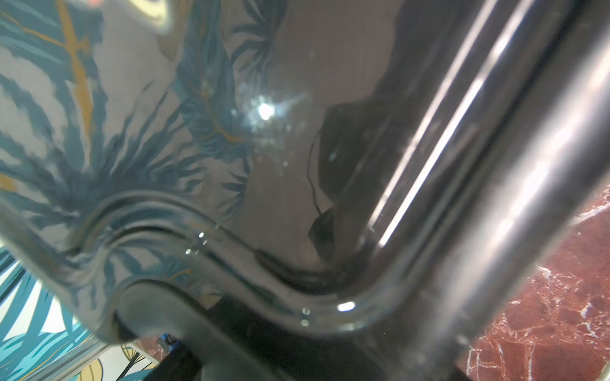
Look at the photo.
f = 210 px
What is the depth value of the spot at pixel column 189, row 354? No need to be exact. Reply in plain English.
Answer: 67 millimeters or so.
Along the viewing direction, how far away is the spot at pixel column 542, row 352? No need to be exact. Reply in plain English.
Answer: Depth: 222 millimeters.
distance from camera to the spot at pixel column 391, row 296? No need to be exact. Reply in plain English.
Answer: Roughly 73 millimeters from the viewpoint.
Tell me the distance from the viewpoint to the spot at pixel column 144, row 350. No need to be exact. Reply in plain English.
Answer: The depth is 434 millimeters.
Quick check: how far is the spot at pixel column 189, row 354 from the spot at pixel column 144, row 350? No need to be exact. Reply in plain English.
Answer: roughly 535 millimeters
